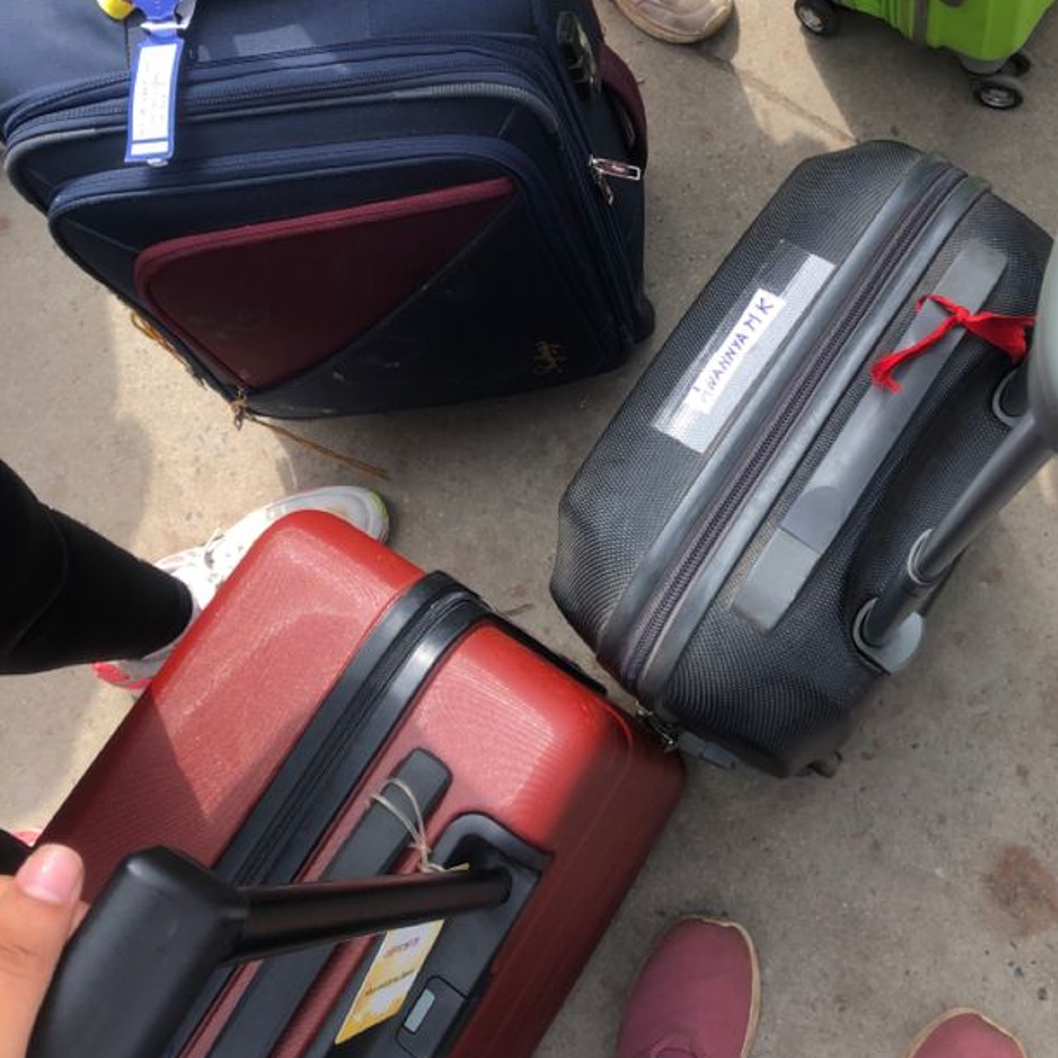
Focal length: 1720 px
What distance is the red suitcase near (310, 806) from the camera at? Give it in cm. 93.9 centimetres
